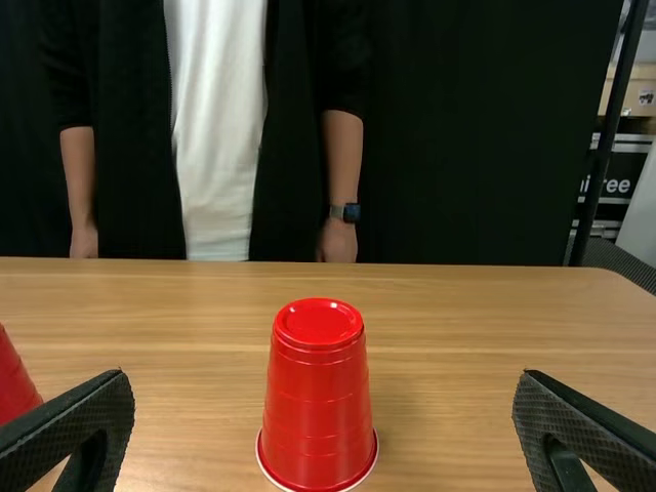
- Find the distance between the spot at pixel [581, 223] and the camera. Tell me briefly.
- Roughly 43.5 inches from the viewpoint.
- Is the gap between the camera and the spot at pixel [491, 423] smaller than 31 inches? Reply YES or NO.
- YES
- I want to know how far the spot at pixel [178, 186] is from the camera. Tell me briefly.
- Roughly 25.8 inches.
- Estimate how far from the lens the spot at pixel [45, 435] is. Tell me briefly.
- 2.6 inches.
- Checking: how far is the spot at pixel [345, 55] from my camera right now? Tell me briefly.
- Roughly 26.4 inches.
